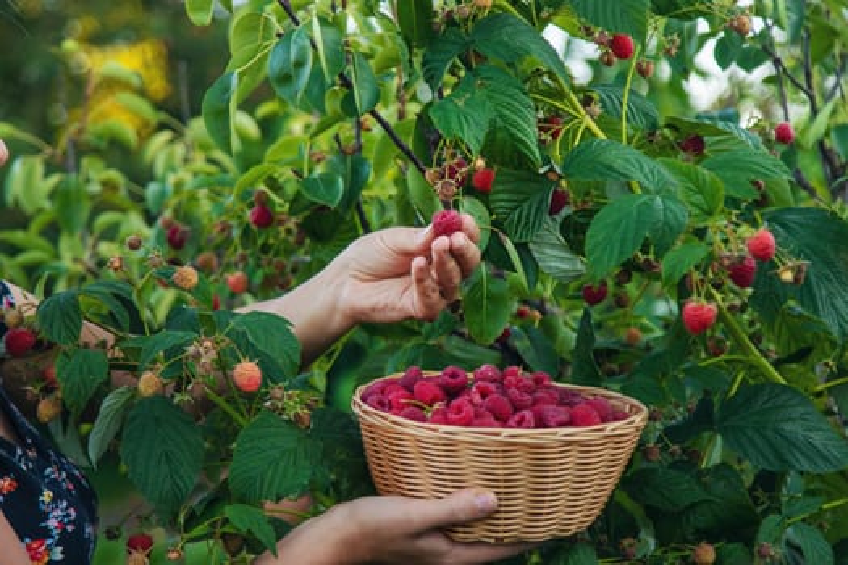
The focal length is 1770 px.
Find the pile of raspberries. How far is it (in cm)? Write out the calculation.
Position in the image: (486, 397)
Endpoints: (364, 391), (625, 414)
Apparent size = sqrt((625 - 364)^2 + (414 - 391)^2) = 262 px
Actual size: about 20.2 cm
Depth = focal length * actual size / apparent size = 1770 * 20.2 / 262 = 136.5 cm
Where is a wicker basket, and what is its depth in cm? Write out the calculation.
Position in the image: (506, 468)
Endpoints: (367, 459), (622, 472)
Apparent size = sqrt((622 - 367)^2 + (472 - 459)^2) = 255 px
Actual size: about 19.2 cm
Depth = focal length * actual size / apparent size = 1770 * 19.2 / 255 = 133.3 cm
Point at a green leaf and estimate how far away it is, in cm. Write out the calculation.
Position in the image: (162, 452)
Endpoints: (152, 396), (172, 512)
Apparent size = sqrt((172 - 152)^2 + (512 - 396)^2) = 118 px
Actual size: about 9.2 cm
Depth = focal length * actual size / apparent size = 1770 * 9.2 / 118 = 138.0 cm
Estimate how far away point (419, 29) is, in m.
1.437
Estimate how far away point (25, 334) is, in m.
1.466
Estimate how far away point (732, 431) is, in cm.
146.7
